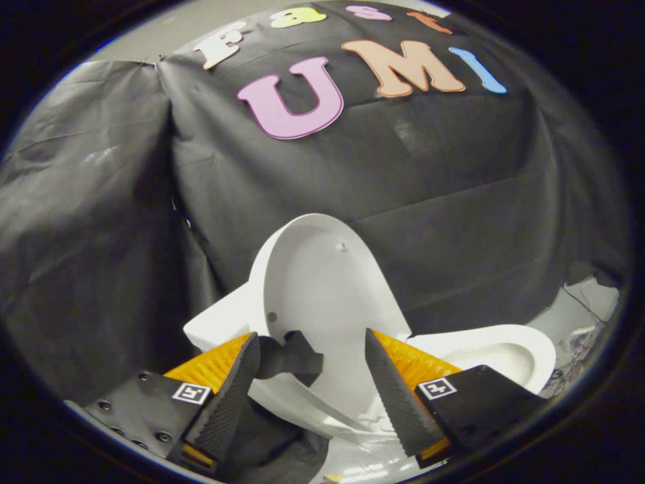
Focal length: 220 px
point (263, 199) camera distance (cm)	61
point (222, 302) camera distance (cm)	31
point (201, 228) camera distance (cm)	60
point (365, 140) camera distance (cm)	54
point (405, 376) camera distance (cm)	8
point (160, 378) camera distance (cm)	6
